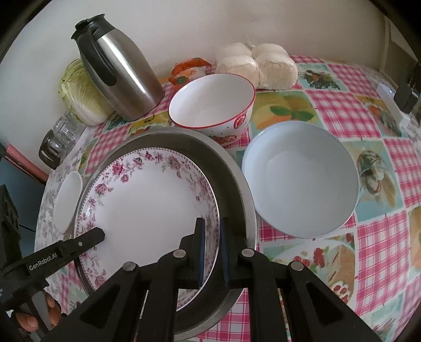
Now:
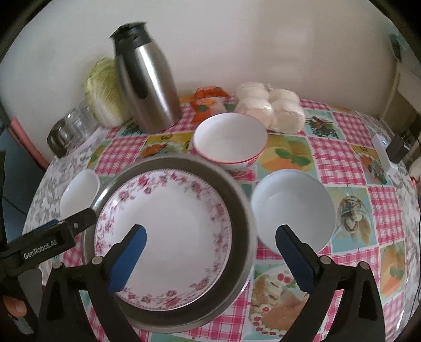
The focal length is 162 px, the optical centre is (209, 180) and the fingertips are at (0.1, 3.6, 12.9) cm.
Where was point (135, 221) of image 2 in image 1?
[117, 216]
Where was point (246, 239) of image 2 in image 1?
[241, 218]
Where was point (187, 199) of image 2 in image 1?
[168, 179]
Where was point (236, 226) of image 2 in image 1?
[229, 204]
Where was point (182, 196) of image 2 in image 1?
[161, 177]
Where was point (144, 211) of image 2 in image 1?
[125, 203]
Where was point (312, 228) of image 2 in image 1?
[331, 194]
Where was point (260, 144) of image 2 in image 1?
[247, 99]
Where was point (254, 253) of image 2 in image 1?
[255, 234]
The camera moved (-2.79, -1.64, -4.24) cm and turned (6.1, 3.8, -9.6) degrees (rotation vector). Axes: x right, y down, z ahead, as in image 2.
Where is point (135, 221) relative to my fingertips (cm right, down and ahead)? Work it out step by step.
In image 1: (117, 216)
Lens distortion: too large to triangulate
Depth ≈ 21.0 cm
Right of the camera ≈ -10.7 cm
Down from the camera ≈ 5.9 cm
Offset = (right, down, depth) − fingertips = (-10.7, 5.9, 21.0) − (0.1, 3.6, 12.9) = (-10.8, 2.3, 8.1) cm
Between the fingers? no
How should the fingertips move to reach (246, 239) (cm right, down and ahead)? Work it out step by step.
In image 1: (241, 218)
Lens distortion: small
With the camera's turn undone = (241, 218) rotated by (-6.1, -3.8, 9.6) degrees = (222, 240)
Disparity in x = 222 − 246 = -24 px
Pixels from centre = 222 − 209 = 13 px
Depth = (focal length × move right − pixels from centre × move ahead) / disparity = (162 × (-2.79) − 13 × (-4.24)) / (-24) = (-451.98 − (-55.12)) / (-24) = -396.86 / (-24) = 16.5 cm
Right of the camera ≈ 4.0 cm
Down from the camera ≈ 6.3 cm
Offset = (right, down, depth) − fingertips = (4.0, 6.3, 16.5) − (0.1, 3.6, 12.9) = (3.9, 2.7, 3.6) cm
Between the fingers? no
